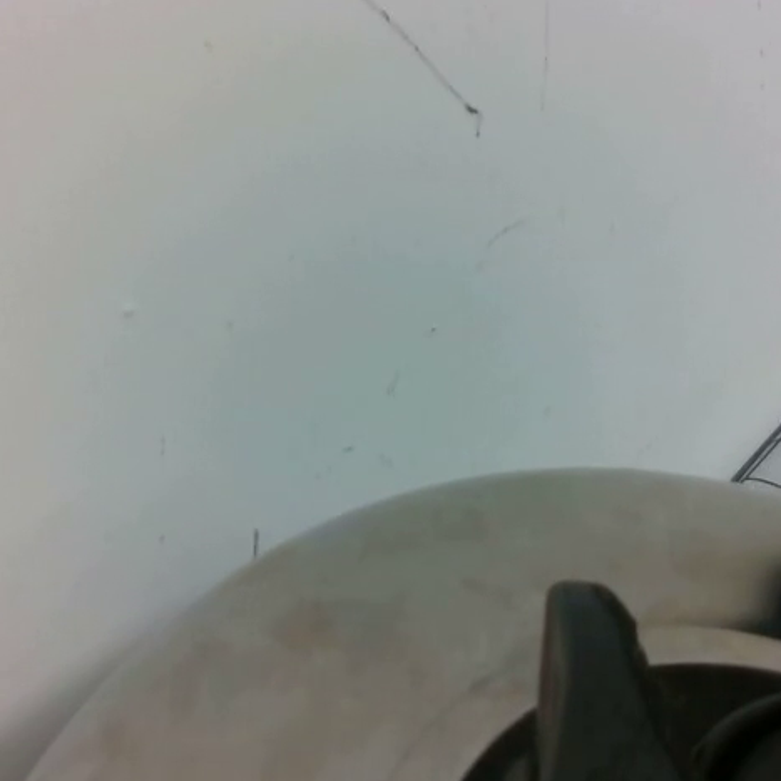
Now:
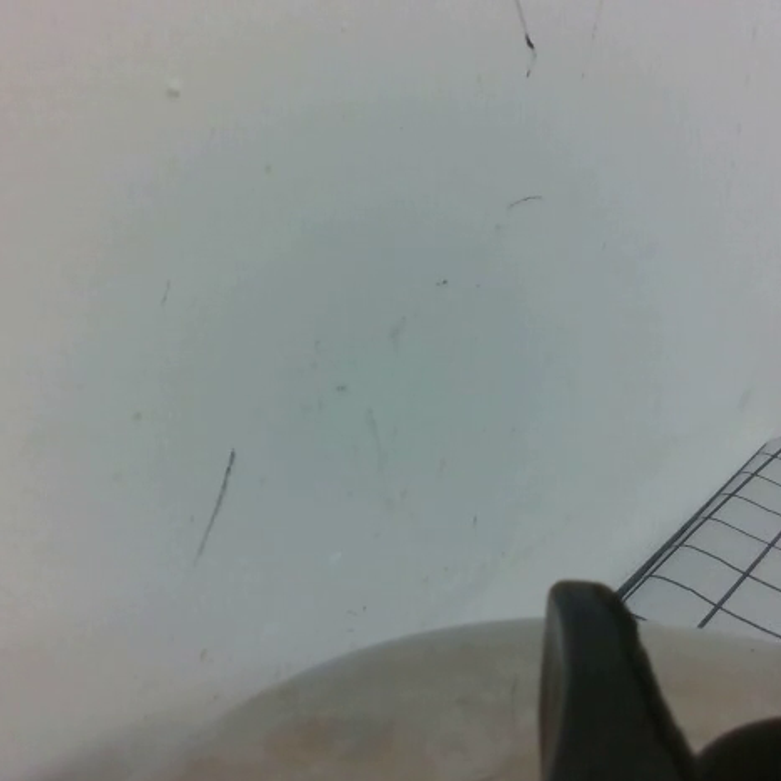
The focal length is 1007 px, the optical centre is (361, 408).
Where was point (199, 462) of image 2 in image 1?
[227, 550]
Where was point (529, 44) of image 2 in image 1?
[472, 111]
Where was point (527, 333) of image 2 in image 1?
[539, 332]
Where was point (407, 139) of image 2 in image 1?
[360, 241]
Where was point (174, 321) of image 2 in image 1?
[176, 463]
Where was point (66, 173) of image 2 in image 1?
[55, 404]
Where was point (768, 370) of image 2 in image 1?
out of view
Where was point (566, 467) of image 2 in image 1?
[617, 421]
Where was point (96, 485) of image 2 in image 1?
[141, 597]
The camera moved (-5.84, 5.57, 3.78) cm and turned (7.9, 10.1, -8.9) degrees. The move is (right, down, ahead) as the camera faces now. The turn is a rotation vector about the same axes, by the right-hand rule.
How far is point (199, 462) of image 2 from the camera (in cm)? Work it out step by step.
Same point in image 1: (227, 550)
Lens distortion: small
With the camera's turn undone = (227, 550) rotated by (-7.9, -10.1, 8.9) degrees = (0, 666)
Disparity in y = 666 − 462 = 204 px
Pixels from centre = 666 − 408 = 258 px
Depth = (focal length × move down − pixels from centre × move ahead) / disparity = (1007 × 5.57 − 258 × 3.78) / 204 = (5608.99 − 975.24) / 204 = 4633.75 / 204 = 22.7 cm
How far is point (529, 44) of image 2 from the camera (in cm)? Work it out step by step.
Same point in image 1: (472, 111)
Lens distortion: small
With the camera's turn undone = (472, 111) rotated by (-7.9, -10.1, 8.9) degrees = (326, 265)
Disparity in y = 265 − 44 = 221 px
Pixels from centre = 265 − 408 = -143 px
Depth = (focal length × move down − pixels from centre × move ahead) / disparity = (1007 × 5.57 − (-143) × 3.78) / 221 = (5608.99 − (-540.54)) / 221 = 6149.53 / 221 = 27.8 cm
